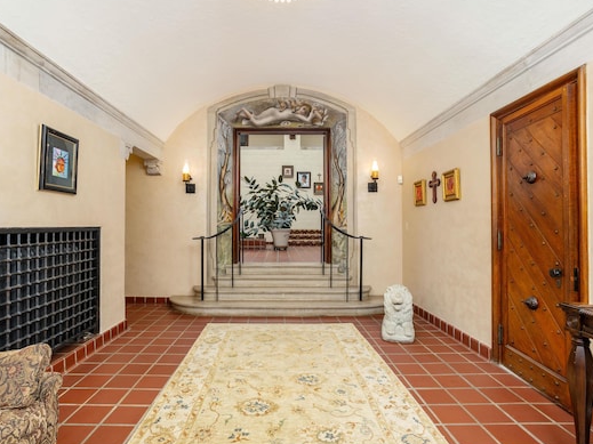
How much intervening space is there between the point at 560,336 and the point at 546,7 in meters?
2.12

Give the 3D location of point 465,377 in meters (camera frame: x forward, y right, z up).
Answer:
(2.75, 1.31, -1.21)

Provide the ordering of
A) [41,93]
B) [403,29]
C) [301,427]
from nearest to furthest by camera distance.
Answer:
[301,427], [41,93], [403,29]

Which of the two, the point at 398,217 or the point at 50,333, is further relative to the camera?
the point at 398,217

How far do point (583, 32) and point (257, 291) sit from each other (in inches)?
156

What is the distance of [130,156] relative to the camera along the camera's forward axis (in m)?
4.97

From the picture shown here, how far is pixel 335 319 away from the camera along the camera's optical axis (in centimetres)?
434

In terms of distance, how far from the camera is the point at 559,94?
2.38 metres

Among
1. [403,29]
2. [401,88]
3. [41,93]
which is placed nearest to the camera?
[41,93]

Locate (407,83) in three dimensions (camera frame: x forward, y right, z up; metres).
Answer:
(3.89, 1.21, 1.52)

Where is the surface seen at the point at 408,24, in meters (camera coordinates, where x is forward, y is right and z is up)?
(2.98, 0.93, 1.66)

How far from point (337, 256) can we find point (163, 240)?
265 cm

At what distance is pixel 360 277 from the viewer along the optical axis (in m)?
4.74

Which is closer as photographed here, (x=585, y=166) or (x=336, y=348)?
(x=585, y=166)

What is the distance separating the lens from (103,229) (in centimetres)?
337

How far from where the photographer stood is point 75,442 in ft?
5.83

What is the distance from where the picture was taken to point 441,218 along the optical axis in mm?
3957

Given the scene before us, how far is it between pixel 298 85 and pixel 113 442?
453 centimetres

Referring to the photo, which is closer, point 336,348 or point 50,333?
point 50,333

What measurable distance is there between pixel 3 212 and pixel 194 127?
10.5 ft

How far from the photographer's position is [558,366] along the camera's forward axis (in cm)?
242

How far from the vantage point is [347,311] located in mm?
4458

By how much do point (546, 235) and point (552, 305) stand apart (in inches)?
19.0
